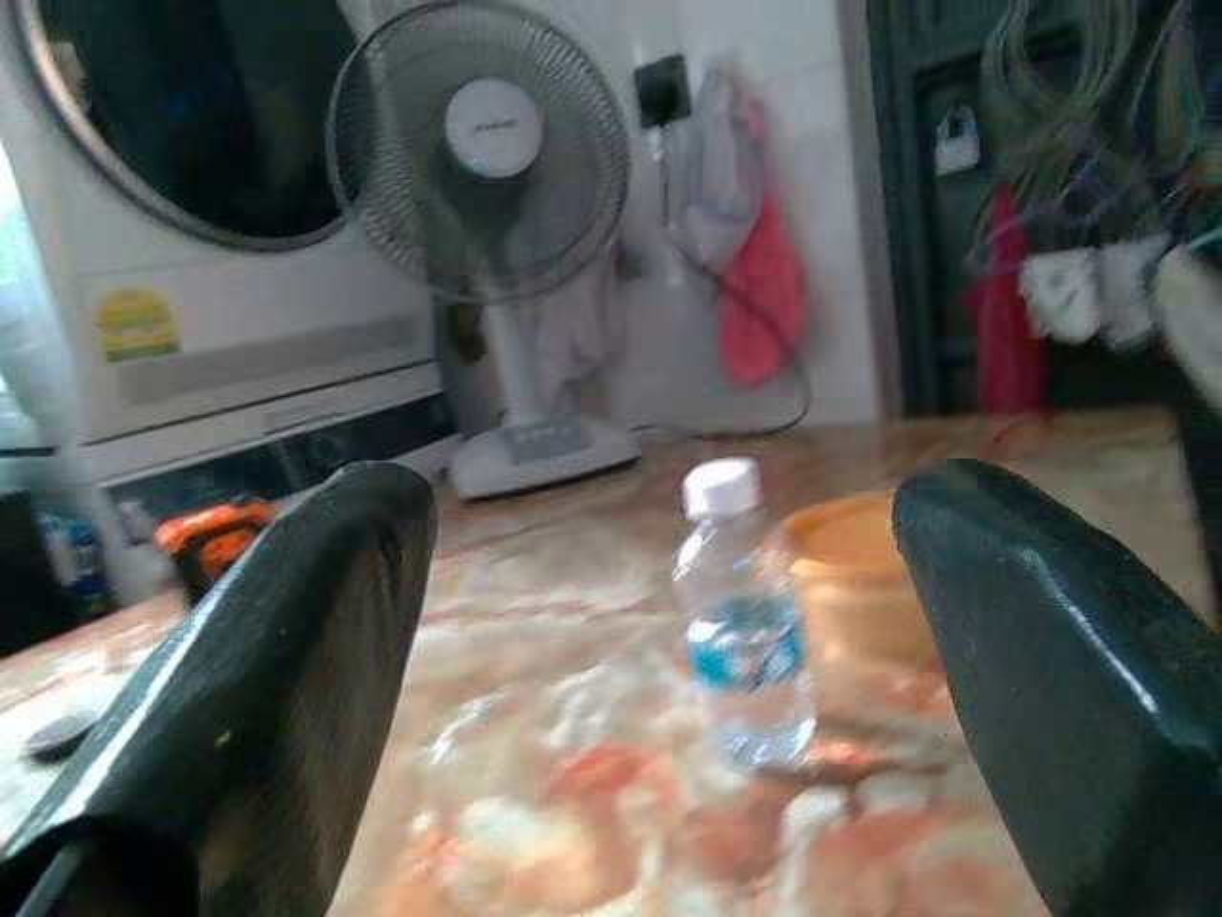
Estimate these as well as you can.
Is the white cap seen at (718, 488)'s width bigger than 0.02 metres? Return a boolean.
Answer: true
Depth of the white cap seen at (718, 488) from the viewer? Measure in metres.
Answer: Looks like 0.324 metres.
